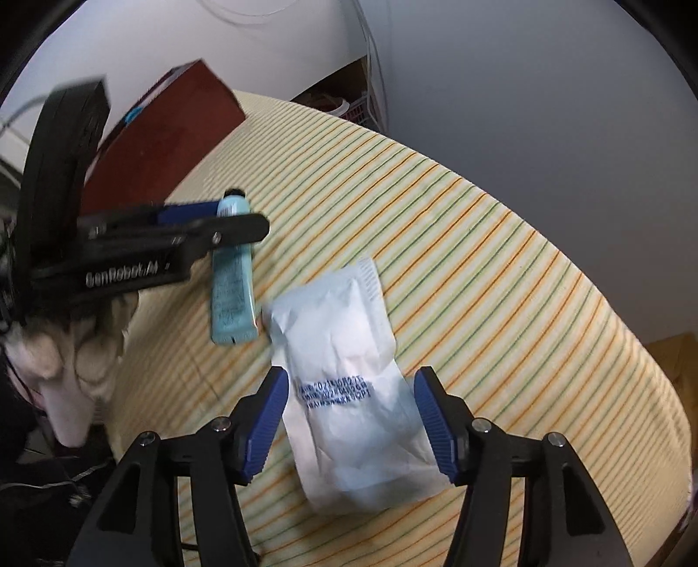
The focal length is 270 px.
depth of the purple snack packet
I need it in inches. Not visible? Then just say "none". none
What is the distance between the camera and point [473, 401] in inches? Looks like 4 in.
Estimate the distance from the camera to the white packet. I need it in inches. Not visible? Then just say "none". Roughly 5 in.
